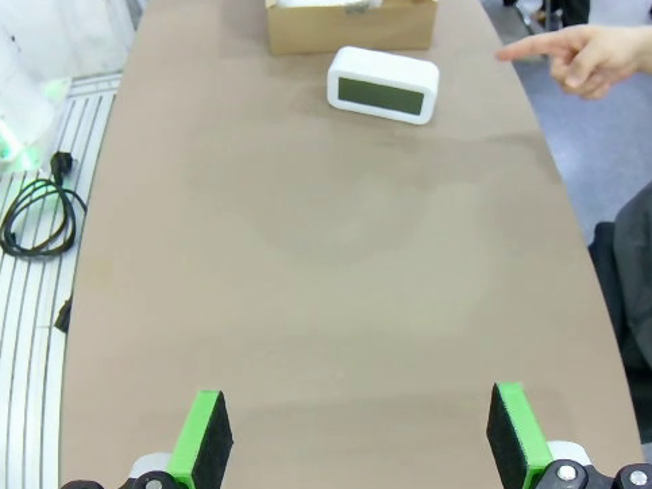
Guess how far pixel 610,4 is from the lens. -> 2.480m
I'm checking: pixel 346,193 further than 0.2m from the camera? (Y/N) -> Y
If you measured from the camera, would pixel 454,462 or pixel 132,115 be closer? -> pixel 454,462
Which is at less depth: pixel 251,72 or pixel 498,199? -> pixel 498,199
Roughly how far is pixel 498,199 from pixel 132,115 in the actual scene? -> 0.500m
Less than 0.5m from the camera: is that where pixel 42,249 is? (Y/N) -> N
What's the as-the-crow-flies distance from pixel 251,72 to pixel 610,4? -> 2.914m
